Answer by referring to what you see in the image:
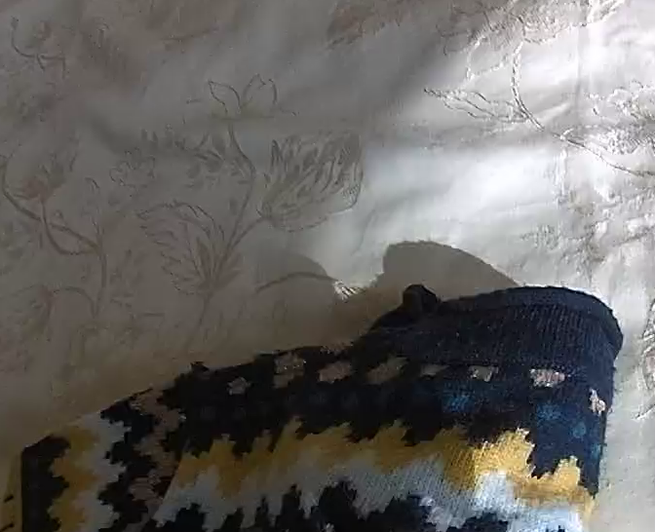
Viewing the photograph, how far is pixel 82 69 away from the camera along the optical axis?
0.467m

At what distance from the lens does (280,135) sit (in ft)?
1.089

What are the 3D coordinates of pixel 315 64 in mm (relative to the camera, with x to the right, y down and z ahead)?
(-6, -102, 354)

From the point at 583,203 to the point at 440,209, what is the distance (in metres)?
0.055

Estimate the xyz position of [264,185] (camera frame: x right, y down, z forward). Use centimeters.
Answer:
(-2.7, -3.6, 31.6)

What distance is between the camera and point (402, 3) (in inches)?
14.16

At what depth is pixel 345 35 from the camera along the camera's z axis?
359 mm

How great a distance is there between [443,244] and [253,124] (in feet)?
0.413

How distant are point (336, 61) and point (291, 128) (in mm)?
46

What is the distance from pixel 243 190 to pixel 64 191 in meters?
0.120

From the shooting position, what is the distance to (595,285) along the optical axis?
22.7cm

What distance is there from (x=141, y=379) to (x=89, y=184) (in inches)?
5.50

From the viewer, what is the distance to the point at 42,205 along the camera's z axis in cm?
37.9

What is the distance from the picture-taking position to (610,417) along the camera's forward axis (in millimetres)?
196

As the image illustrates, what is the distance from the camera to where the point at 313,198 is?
30.2 cm

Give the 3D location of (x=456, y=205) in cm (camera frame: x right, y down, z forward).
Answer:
(4.9, -2.4, 27.2)

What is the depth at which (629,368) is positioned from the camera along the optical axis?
0.203 metres

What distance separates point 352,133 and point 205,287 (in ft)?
0.309
